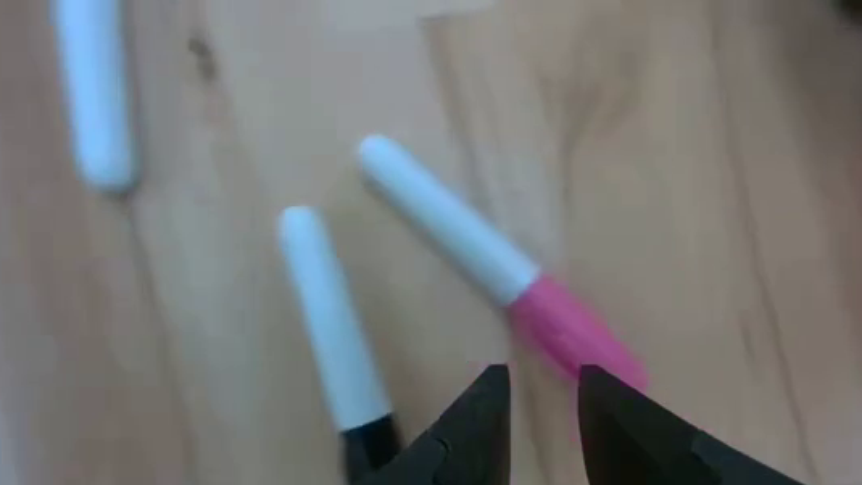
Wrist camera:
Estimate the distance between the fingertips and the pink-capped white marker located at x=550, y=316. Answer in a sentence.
The straight-line distance between the gripper tips and the pink-capped white marker located at x=550, y=316 is 1.9 centimetres.
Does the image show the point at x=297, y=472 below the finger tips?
Yes.
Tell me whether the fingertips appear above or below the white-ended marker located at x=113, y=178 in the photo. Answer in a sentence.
In the photo, the fingertips are below the white-ended marker located at x=113, y=178.
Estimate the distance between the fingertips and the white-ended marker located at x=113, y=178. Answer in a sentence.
The straight-line distance between the gripper tips and the white-ended marker located at x=113, y=178 is 10.6 centimetres.
